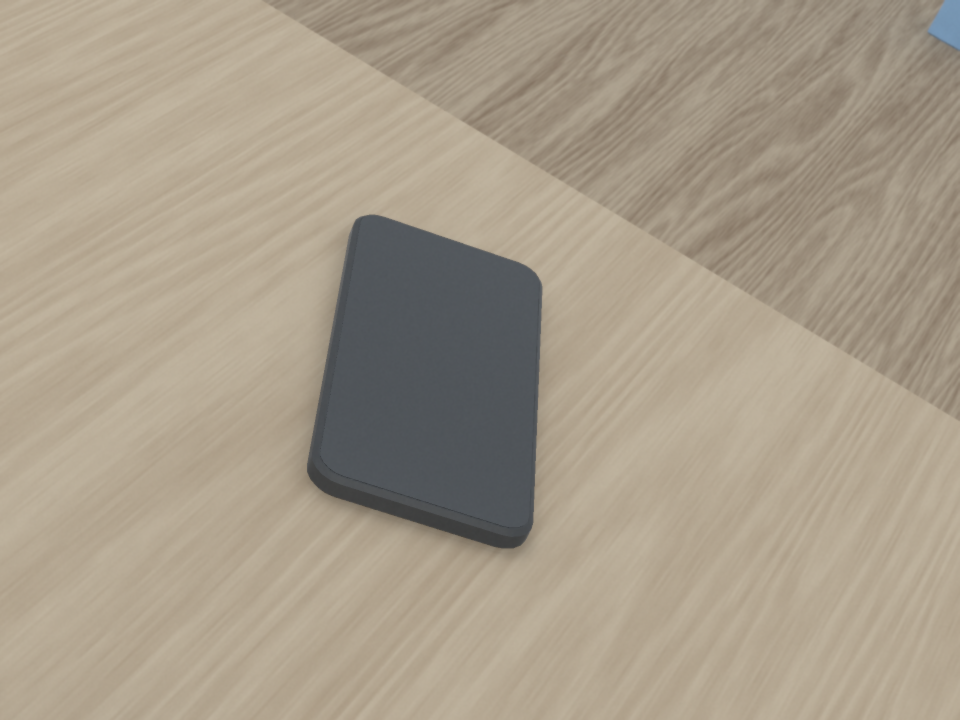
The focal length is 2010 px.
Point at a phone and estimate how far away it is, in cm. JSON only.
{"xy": [432, 384], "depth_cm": 62.6}
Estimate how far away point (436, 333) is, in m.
0.647
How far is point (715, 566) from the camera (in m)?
0.620
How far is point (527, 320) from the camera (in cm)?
67.1
